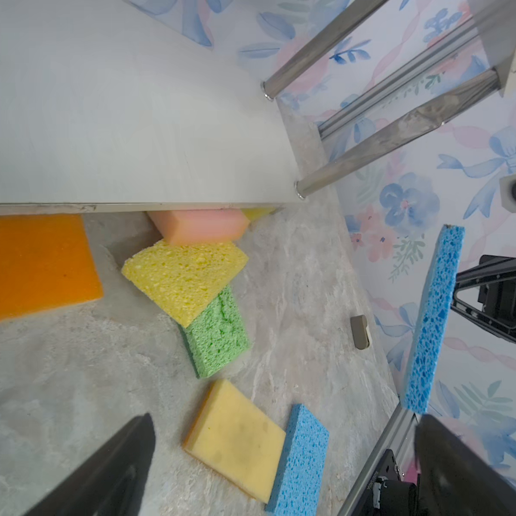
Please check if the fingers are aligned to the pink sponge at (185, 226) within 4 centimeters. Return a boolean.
false
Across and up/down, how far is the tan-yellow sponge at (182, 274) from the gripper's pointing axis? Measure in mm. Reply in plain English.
The alignment correction needed for the tan-yellow sponge at (182, 274) in gripper coordinates is 95 millimeters left and 47 millimeters down.
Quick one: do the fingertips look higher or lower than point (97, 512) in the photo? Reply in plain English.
In the photo, the fingertips appear higher than point (97, 512).
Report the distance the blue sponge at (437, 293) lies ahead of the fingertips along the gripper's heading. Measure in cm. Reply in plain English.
The fingertips would come level with the blue sponge at (437, 293) after a forward move of 10.1 centimeters.
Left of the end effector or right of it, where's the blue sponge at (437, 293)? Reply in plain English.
The lateral correction needed for the blue sponge at (437, 293) is to the right.
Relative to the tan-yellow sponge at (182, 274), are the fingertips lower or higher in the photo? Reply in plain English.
In the photo, the fingertips appear lower than the tan-yellow sponge at (182, 274).
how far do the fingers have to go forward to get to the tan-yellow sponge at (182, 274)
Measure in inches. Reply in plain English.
The approach depth from the fingertips to the tan-yellow sponge at (182, 274) is about 7.4 inches.
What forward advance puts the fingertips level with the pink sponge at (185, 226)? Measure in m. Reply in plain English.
The gripper's remaining advance to be level with the pink sponge at (185, 226) is 0.212 meters.
